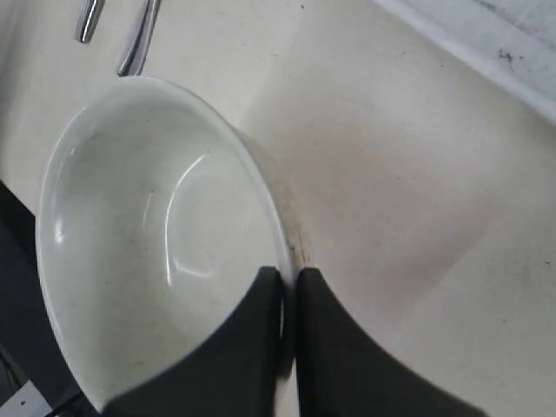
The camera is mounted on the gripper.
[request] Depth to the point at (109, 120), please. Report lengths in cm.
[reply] 16.1 cm
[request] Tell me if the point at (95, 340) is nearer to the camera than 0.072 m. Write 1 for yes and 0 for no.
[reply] 0
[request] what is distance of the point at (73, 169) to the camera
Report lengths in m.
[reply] 0.174 m
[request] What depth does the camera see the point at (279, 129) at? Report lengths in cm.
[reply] 23.5 cm
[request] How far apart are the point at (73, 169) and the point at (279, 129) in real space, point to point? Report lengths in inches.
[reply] 4.2 in
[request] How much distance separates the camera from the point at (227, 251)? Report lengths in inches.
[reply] 7.2 in
